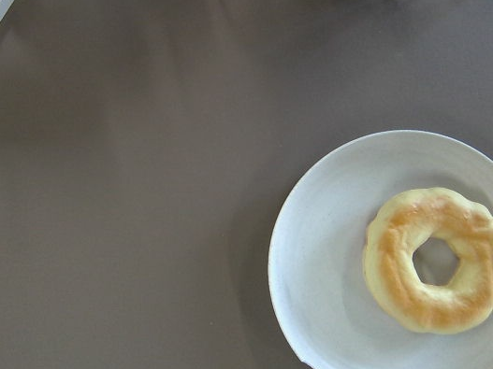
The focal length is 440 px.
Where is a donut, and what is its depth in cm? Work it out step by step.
Pixel: (419, 214)
Edges: (427, 189), (427, 332)
Apparent size = 332 - 189 = 143 px
Actual size: about 10.0 cm
Distance from the camera = focal length * actual size / apparent size = 440 * 10.0 / 143 = 30.8 cm
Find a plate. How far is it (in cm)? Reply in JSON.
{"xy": [336, 328], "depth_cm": 32.6}
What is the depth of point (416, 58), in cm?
34.4
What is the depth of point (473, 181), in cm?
32.3
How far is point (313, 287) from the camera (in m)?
0.329
